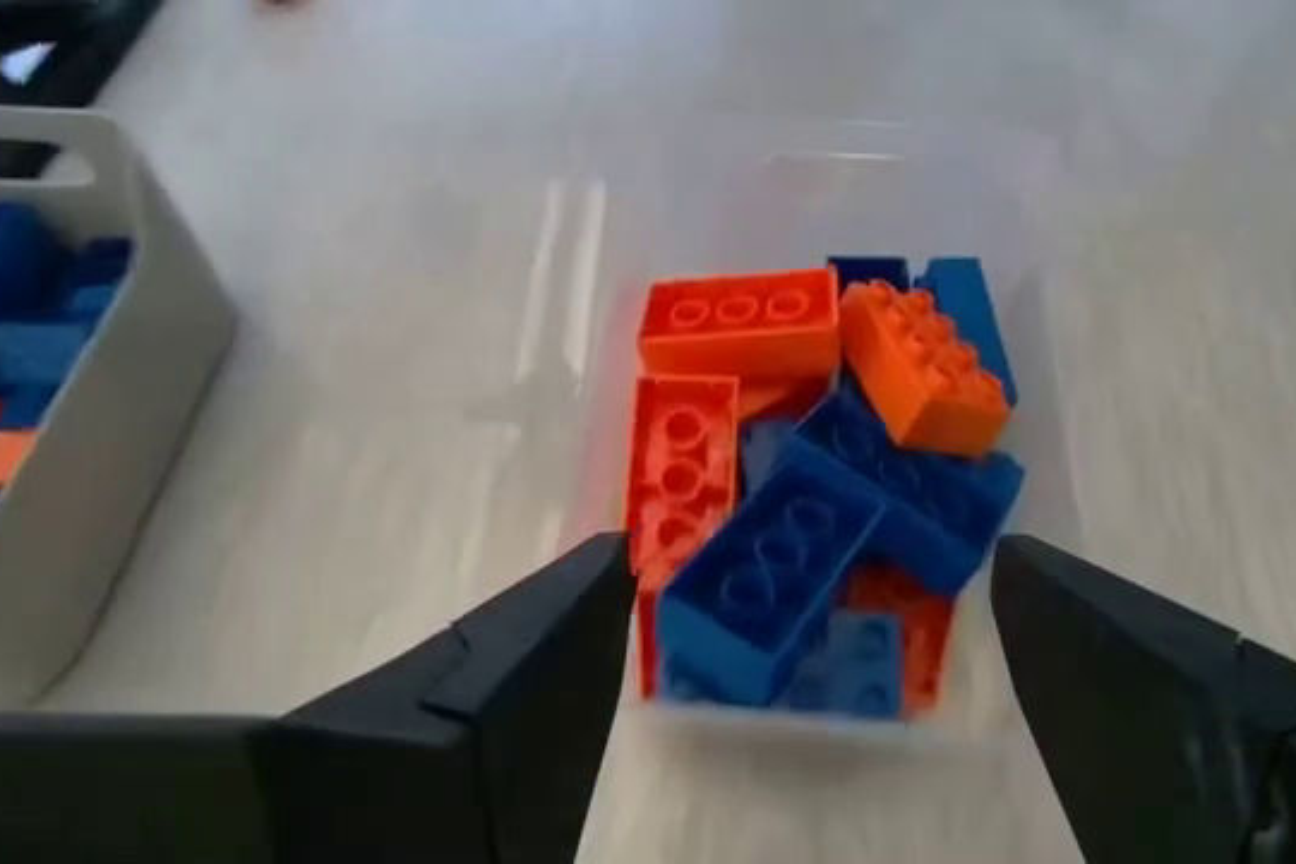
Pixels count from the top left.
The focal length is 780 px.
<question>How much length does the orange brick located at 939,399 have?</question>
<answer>2.8 inches.</answer>
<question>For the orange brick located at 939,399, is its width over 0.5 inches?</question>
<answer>Yes.</answer>
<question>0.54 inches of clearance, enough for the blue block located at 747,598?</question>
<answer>No.</answer>
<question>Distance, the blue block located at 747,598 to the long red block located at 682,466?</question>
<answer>2.1 inches.</answer>
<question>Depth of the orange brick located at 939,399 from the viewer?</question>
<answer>8.8 inches.</answer>
